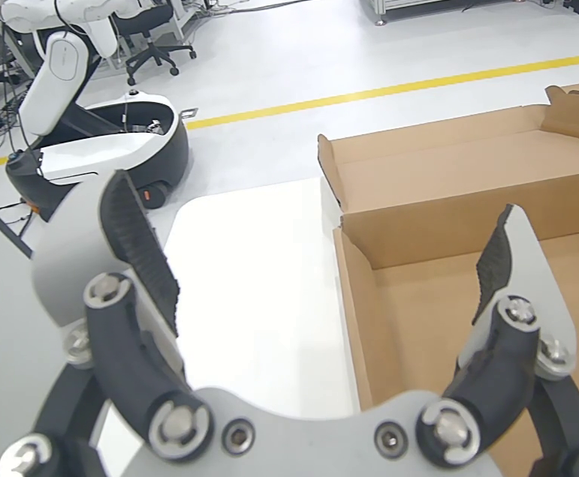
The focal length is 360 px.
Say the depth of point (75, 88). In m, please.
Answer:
About 1.347 meters
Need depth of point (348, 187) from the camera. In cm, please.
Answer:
About 40.3 centimeters
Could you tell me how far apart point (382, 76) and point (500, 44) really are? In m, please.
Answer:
About 0.780 meters
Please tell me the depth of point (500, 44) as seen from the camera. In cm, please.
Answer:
About 196.6 centimeters
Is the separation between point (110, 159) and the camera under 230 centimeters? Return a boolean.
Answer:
True
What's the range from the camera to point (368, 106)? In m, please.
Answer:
About 1.815 meters
